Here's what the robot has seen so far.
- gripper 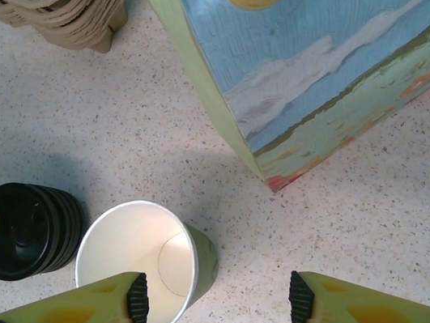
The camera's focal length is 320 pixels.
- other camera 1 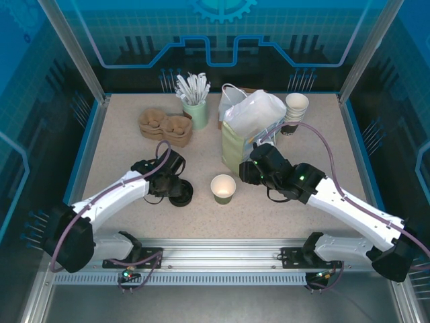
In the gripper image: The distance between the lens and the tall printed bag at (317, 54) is 0.13 m.
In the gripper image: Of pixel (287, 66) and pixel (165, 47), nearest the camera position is pixel (287, 66).
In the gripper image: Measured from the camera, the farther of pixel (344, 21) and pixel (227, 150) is pixel (227, 150).
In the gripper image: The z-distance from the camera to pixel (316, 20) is 0.11 m.
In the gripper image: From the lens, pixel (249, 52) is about 0.11 m away.
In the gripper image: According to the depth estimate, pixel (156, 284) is 0.29 m from the camera.
